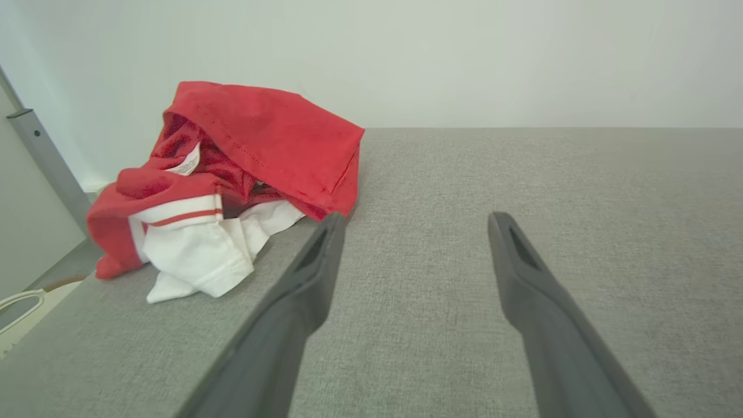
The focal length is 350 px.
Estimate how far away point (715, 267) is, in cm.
22.9
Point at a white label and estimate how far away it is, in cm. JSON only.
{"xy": [187, 166], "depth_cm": 25.9}
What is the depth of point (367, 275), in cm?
24.9
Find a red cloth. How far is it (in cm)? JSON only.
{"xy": [271, 139], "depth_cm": 28.9}
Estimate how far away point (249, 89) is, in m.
0.291
